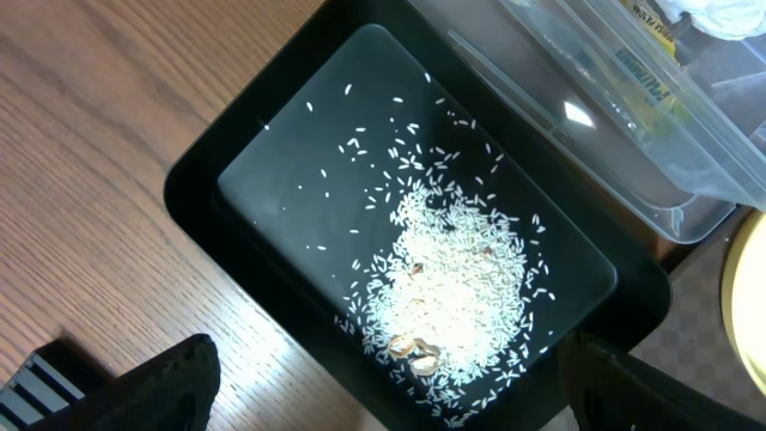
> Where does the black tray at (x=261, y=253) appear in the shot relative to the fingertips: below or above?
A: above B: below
A
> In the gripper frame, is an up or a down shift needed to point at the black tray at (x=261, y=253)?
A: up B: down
B
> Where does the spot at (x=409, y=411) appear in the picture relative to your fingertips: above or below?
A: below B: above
A
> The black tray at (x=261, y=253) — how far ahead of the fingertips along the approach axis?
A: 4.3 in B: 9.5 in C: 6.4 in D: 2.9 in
C
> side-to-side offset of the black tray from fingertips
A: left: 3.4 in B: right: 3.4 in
A
